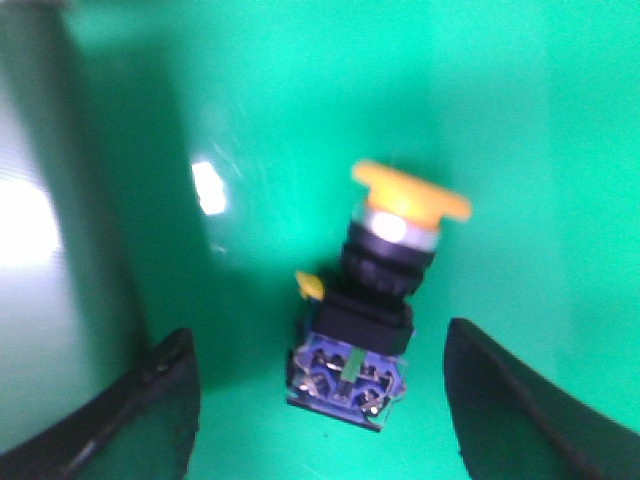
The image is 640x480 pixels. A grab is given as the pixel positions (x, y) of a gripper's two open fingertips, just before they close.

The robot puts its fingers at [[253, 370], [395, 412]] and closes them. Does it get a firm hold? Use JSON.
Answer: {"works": true}

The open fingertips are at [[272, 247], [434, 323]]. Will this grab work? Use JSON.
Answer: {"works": true}

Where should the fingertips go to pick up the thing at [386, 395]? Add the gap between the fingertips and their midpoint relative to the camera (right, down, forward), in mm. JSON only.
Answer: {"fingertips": [[265, 263], [432, 308]], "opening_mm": 60, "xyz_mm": [12, 20, 165]}

